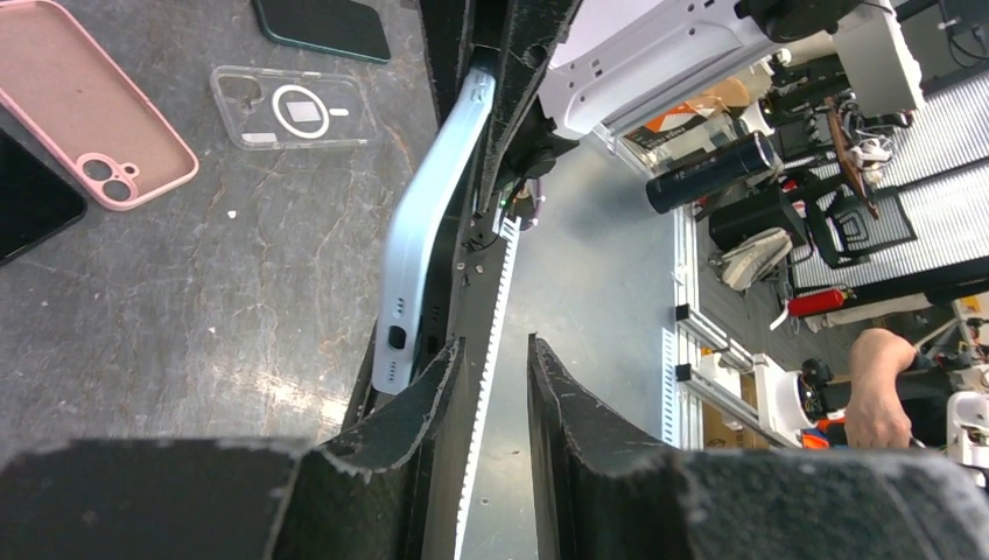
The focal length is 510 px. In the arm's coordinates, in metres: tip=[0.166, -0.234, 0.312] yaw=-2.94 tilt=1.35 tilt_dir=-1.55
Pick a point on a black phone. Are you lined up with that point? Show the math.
Black phone: at (42, 204)
Where the gripper would land if lowered straight down: (227, 435)
Gap right in the picture ≈ -0.141 m
Gap up in the picture ≈ 0.132 m
Picture right, in the arm's axes = (cos(yaw), sin(yaw)) = (cos(-2.94), sin(-2.94)) = (-0.980, -0.200)
Picture up, in the arm's axes = (-sin(yaw), cos(yaw)) = (0.200, -0.980)
Move = gap right × picture right + gap up × picture up = -0.141 × (-0.980, -0.200) + 0.132 × (0.200, -0.980) = (0.165, -0.101) m
New position = tip + move = (0.166, -0.234) + (0.165, -0.101) = (0.331, -0.335) m
Distance to move = √(0.165² + (-0.101)²) = 0.193 m
Lined up (within 0.02 m)? 0.193 ≥ 0.02, so no
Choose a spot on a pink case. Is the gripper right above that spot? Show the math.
Pink case: at (70, 93)
Where the gripper would land if lowered straight down: (227, 435)
Gap right in the picture ≈ -0.151 m
Gap up in the picture ≈ 0.222 m
Picture right, in the arm's axes = (cos(yaw), sin(yaw)) = (cos(-2.94), sin(-2.94)) = (-0.980, -0.200)
Picture up, in the arm's axes = (-sin(yaw), cos(yaw)) = (0.200, -0.980)
Move = gap right × picture right + gap up × picture up = -0.151 × (-0.980, -0.200) + 0.222 × (0.200, -0.980) = (0.192, -0.187) m
New position = tip + move = (0.166, -0.234) + (0.192, -0.187) = (0.358, -0.421) m
Distance to move = √(0.192² + (-0.187)²) = 0.268 m
Lined up (within 0.02 m)? 0.268 ≥ 0.02, so no
